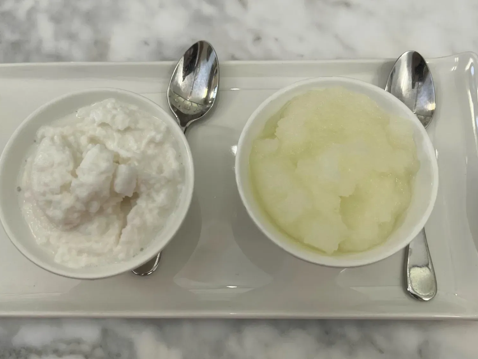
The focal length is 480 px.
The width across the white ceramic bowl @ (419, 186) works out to 0.108 m.
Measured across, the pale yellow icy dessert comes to 0.085 m.
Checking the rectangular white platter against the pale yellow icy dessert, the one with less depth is the pale yellow icy dessert.
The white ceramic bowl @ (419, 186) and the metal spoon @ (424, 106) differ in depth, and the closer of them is the white ceramic bowl.
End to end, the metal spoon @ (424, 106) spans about 0.158 m.
